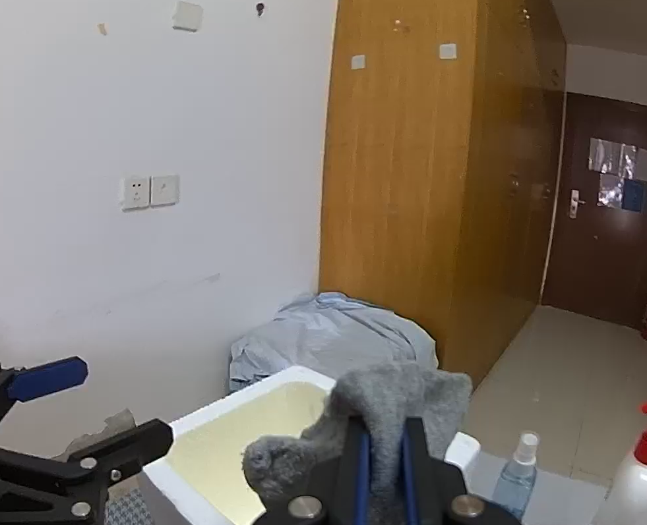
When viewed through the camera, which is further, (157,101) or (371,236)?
(371,236)

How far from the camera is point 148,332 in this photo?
1.105m

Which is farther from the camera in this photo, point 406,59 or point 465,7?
point 406,59

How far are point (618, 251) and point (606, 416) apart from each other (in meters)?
1.917

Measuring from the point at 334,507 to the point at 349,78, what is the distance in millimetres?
1594

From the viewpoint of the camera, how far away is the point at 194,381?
1.260 m

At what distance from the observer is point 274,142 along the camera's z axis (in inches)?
54.09

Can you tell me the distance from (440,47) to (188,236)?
1.031m

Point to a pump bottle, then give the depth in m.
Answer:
(640, 475), 0.201 m

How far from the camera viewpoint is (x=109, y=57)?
0.846 metres

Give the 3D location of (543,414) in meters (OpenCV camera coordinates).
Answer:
(1.087, 0.736, 1.688)

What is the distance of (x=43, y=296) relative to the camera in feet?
2.738

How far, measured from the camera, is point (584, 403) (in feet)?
5.724

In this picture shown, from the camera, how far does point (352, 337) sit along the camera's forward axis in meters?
1.337

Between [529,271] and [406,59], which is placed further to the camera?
[529,271]

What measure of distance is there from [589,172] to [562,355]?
5.695ft

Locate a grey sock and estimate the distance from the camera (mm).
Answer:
(390,402), 107 mm

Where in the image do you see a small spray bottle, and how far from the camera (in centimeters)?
(515,481), 28.9 centimeters

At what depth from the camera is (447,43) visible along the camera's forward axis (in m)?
1.203

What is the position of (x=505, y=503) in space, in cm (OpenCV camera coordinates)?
(16.2, 21.8, 29.2)
